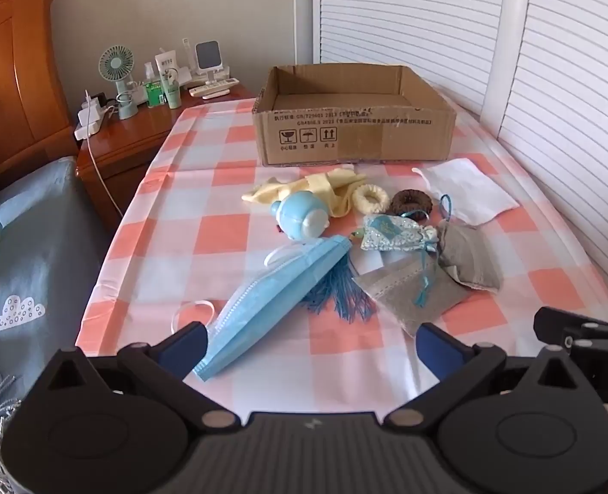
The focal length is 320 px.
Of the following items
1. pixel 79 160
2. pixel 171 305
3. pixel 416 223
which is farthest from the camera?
pixel 79 160

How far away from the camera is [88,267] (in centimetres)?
53.8

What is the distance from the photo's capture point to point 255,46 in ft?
3.16

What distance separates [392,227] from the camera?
11.85 inches

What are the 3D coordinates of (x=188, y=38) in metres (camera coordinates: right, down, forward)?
(-0.384, -0.685, 0.837)

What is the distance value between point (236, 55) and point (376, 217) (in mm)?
966

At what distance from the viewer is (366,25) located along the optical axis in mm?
737

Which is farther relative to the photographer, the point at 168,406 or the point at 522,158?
the point at 522,158

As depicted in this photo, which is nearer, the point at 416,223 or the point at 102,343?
the point at 102,343

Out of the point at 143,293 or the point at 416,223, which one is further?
the point at 416,223

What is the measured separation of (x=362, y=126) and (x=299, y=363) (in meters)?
0.28

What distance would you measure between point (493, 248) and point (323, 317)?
0.19 m

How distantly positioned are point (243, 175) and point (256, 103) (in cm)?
9.3

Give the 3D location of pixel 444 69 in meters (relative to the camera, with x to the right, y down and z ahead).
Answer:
(0.312, -0.398, 0.585)

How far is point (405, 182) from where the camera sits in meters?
0.37

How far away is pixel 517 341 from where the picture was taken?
0.694ft

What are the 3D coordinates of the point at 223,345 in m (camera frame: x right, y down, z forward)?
(-0.056, 0.068, 0.210)

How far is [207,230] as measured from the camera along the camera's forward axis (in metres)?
0.33

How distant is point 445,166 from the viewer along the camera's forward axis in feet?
1.27

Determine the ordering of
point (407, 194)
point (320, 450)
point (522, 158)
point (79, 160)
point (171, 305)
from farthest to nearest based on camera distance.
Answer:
point (79, 160) → point (522, 158) → point (407, 194) → point (171, 305) → point (320, 450)

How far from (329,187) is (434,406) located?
269 millimetres

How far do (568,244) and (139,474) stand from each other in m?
0.43

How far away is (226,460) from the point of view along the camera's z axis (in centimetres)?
4.6
